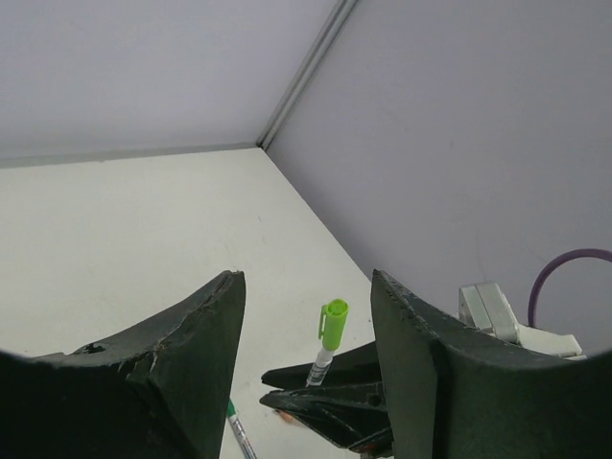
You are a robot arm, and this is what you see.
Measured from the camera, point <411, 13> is 0.715 m away.
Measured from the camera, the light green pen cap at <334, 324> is 0.214 m away.
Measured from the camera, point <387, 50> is 0.761 m away.
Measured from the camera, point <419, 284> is 0.822 m away.
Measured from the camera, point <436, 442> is 0.073 m away.
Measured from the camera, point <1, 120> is 0.535 m away.
